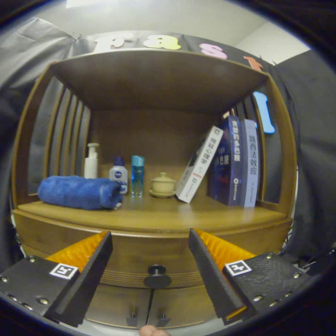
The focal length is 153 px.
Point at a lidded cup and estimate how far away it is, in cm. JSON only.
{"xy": [163, 184], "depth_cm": 44.4}
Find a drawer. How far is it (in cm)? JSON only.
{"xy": [147, 261], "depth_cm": 18.3}
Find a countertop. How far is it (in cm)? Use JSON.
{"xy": [152, 214], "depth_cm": 26.7}
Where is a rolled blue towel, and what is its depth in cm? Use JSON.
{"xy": [80, 191], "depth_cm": 26.0}
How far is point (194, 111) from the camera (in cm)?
53.8
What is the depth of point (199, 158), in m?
0.387
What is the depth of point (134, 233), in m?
0.194
